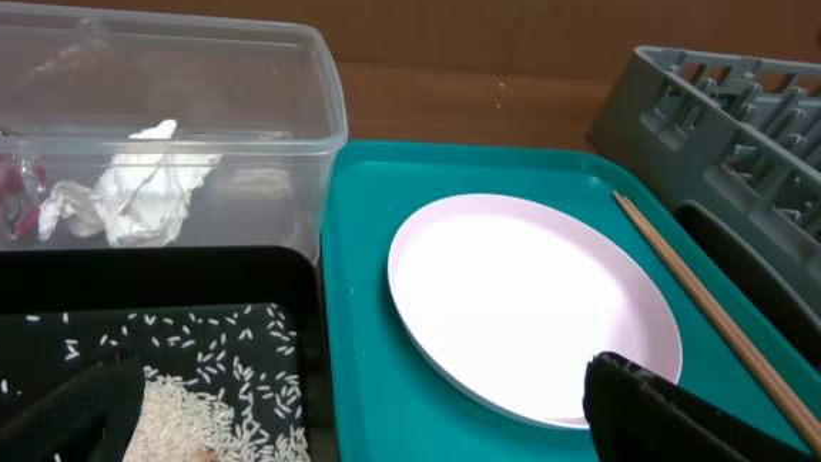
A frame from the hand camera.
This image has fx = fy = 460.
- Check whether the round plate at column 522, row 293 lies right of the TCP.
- yes
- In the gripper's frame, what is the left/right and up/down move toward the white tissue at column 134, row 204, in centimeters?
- left 12.9 centimeters; down 4.0 centimeters
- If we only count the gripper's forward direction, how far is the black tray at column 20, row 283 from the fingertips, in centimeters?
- 13.1 centimeters
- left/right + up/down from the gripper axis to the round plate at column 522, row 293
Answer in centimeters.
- right 10.8 centimeters; down 12.3 centimeters
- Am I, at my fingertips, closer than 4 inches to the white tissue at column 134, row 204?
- no
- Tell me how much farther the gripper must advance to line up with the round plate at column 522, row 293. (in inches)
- 7.6 inches
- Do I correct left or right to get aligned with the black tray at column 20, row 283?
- left
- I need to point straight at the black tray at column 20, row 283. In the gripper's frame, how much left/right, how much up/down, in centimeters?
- left 18.5 centimeters; down 7.2 centimeters
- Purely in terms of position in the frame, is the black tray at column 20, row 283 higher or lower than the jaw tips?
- higher
